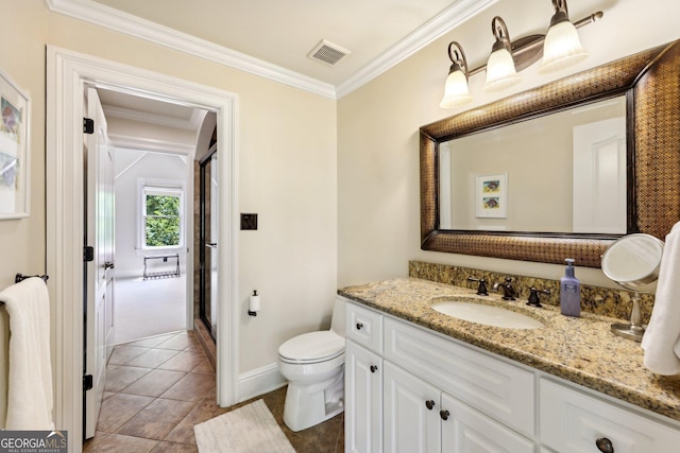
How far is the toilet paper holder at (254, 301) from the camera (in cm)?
204.5
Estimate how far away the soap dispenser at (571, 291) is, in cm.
104.7
